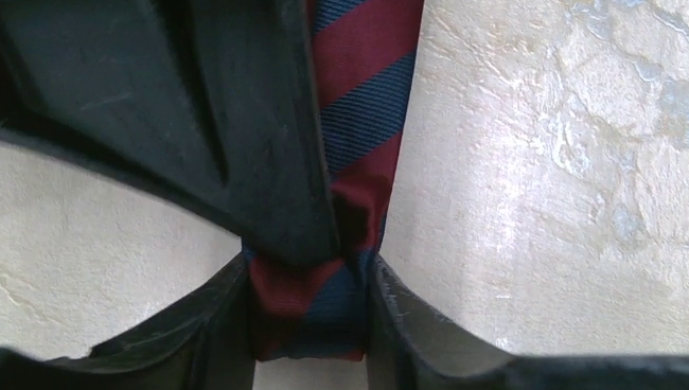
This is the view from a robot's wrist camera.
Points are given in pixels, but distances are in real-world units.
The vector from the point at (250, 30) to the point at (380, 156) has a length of 3 in.
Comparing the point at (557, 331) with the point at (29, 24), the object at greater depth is the point at (557, 331).
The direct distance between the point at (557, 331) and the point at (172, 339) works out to 5 in.
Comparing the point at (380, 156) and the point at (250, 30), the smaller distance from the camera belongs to the point at (250, 30).
